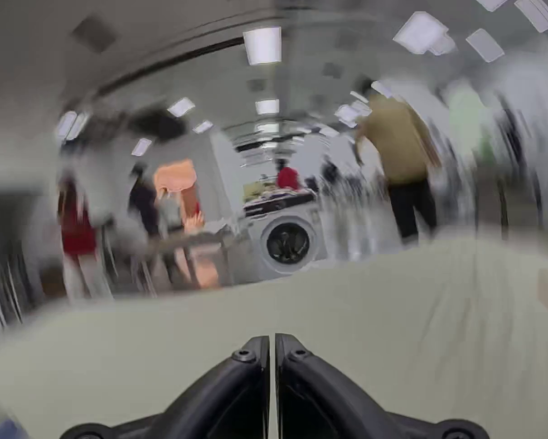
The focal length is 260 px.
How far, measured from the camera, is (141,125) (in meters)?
5.481

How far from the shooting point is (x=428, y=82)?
6238 mm

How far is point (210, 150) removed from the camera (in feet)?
22.333

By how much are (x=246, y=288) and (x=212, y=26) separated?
6.336 metres

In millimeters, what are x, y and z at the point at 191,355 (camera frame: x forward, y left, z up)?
(531, 196, -319)

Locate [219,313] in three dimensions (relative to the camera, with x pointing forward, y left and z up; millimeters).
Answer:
(764, 172, -293)

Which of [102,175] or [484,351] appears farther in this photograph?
[102,175]

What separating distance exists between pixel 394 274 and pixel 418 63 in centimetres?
840.1

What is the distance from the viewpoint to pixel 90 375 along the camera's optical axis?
44.6 cm

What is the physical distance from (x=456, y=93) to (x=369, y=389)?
600.9 centimetres

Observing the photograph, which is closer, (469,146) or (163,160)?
(469,146)

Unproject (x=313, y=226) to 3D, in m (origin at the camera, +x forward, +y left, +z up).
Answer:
(2.061, -0.318, -0.054)

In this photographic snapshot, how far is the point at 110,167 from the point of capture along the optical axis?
5.995 m

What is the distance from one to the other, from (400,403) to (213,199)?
6.911 metres

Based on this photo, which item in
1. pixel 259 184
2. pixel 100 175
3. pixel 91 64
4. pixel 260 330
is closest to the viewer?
pixel 260 330

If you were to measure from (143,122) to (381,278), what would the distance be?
633.1 centimetres

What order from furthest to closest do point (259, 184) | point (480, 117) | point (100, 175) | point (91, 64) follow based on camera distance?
1. point (259, 184)
2. point (100, 175)
3. point (91, 64)
4. point (480, 117)

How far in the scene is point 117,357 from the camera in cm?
53.5

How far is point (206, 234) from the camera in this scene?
1924mm

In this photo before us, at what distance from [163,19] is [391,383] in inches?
257.47

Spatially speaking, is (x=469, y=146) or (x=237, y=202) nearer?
(x=469, y=146)

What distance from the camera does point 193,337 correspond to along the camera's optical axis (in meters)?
0.625

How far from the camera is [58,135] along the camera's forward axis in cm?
475.9
